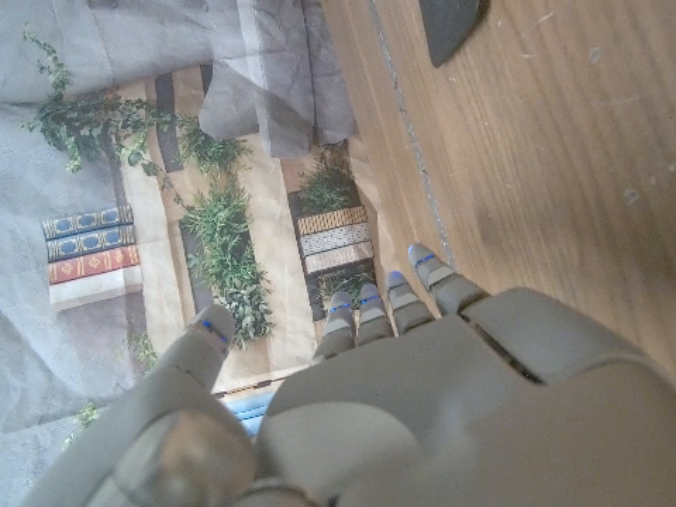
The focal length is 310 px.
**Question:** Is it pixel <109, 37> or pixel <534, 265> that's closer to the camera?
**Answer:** pixel <534, 265>

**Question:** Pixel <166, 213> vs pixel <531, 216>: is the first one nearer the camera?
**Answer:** No

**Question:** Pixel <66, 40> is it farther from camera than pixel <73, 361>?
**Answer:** Yes

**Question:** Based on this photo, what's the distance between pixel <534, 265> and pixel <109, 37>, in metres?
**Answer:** 0.786

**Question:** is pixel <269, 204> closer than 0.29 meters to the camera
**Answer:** No

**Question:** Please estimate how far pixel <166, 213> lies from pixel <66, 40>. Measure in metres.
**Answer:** 0.362

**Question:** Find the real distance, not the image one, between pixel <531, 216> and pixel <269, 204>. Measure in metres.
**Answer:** 0.453

